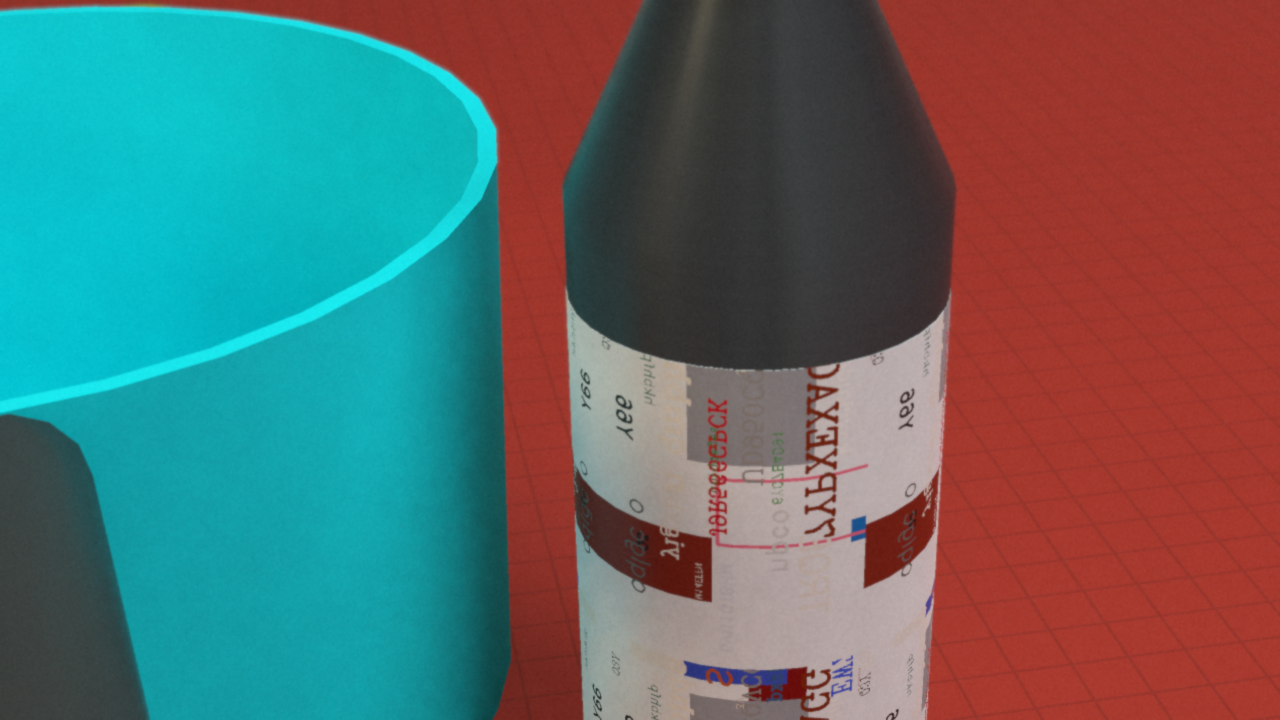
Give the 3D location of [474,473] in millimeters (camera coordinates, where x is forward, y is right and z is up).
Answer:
(311, -26, -18)

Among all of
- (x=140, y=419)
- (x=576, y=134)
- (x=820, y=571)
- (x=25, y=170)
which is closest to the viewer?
(x=140, y=419)

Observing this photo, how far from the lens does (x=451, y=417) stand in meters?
0.297

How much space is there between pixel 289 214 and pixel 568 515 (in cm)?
8.1

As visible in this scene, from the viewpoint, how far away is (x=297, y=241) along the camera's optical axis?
1.295 ft

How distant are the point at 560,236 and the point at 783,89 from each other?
275mm

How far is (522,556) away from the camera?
384 mm

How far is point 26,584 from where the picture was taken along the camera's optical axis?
0.189m

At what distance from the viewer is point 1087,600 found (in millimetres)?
367

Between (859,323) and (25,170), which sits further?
(25,170)

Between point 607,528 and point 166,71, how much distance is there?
0.531 feet

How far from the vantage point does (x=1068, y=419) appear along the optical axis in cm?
42.7

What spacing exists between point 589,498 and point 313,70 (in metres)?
0.131

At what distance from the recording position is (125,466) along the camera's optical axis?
0.251 m

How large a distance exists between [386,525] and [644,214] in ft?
0.219

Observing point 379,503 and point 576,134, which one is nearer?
point 379,503

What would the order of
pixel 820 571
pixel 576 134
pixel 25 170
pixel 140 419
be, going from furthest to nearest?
1. pixel 576 134
2. pixel 25 170
3. pixel 820 571
4. pixel 140 419

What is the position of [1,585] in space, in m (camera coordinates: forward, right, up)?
(0.189, -0.061, -0.021)

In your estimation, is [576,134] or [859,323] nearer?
[859,323]

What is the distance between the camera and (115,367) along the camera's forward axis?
0.417m

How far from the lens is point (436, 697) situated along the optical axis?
0.313 m

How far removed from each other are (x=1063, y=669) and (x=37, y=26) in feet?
0.748

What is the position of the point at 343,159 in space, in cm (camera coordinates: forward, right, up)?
(37.9, -5.7, 3.8)
